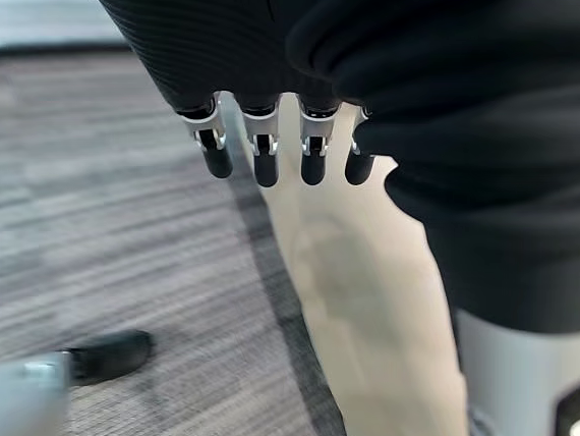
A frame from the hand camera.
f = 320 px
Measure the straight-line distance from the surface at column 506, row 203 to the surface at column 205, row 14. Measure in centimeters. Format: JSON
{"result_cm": 7.0}
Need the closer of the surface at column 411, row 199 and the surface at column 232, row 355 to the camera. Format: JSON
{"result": "surface at column 411, row 199"}
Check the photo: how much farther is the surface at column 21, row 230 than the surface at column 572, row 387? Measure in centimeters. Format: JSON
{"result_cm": 52.8}
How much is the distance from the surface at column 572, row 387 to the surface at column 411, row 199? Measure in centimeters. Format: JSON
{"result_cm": 4.8}
